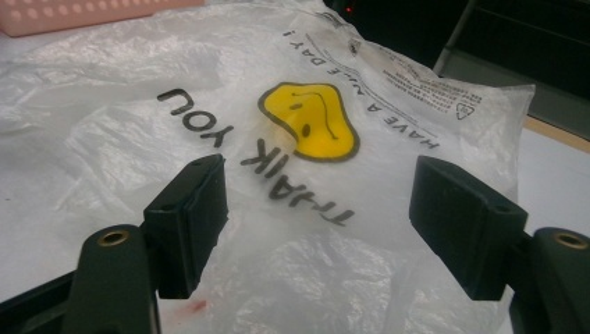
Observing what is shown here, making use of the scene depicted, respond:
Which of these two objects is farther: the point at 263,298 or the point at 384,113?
the point at 384,113

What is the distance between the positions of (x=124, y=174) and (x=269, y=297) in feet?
0.436

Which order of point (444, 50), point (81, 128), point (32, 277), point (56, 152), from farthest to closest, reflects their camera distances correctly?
point (444, 50)
point (81, 128)
point (56, 152)
point (32, 277)

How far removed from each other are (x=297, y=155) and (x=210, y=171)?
168 mm

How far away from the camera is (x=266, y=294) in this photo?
0.168 metres

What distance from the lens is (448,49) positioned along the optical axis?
1.456 m

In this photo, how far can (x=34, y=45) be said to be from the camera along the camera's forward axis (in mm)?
319

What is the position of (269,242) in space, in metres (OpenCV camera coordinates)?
(-0.016, 0.048, 0.192)

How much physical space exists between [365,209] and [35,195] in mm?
219

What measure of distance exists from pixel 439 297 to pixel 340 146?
0.139 metres

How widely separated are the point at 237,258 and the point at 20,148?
0.179 m

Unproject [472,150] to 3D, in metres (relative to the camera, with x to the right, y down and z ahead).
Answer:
(0.179, -0.016, 0.303)

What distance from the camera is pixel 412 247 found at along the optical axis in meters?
0.206

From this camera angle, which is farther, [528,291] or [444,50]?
[444,50]

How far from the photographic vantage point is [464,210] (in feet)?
0.256

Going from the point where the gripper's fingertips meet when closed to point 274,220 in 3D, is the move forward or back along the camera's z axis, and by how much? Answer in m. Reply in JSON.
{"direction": "forward", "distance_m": 0.092}

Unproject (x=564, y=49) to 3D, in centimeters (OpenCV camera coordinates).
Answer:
(110.4, -48.1, 123.2)

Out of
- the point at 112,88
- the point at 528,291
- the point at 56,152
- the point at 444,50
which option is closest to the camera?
the point at 528,291

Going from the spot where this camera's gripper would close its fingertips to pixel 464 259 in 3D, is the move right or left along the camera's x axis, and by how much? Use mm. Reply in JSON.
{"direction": "right", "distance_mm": 35}

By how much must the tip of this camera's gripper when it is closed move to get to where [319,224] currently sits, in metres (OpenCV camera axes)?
(0.008, 0.033, 0.095)

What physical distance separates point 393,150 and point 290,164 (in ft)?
0.335

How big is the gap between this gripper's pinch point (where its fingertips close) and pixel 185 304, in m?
0.103

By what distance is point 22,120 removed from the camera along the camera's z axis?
0.236 meters

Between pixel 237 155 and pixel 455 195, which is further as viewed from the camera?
pixel 237 155

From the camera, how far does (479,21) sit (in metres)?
1.334

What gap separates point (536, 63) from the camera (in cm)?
130.6

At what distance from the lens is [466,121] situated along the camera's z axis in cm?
33.8
